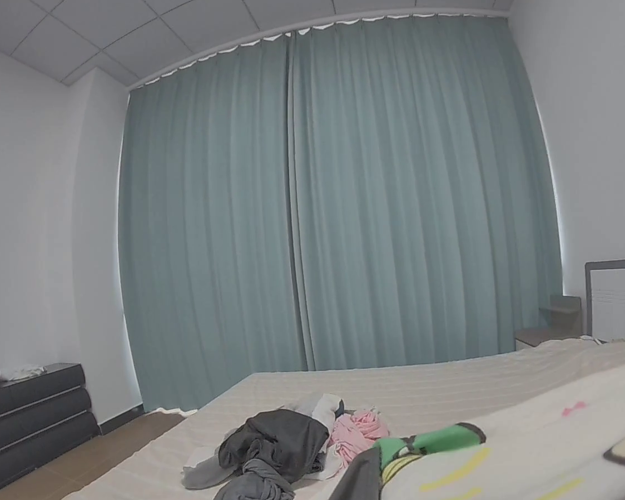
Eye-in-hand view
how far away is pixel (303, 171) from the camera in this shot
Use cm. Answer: 191.4 centimeters
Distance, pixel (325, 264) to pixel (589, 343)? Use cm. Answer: 158.6 centimeters
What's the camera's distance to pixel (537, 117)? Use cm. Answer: 155.1 centimeters
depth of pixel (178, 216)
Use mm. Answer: 2168 millimeters
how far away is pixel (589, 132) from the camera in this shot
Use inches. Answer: 41.4 inches
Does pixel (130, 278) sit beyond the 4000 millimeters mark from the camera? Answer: No
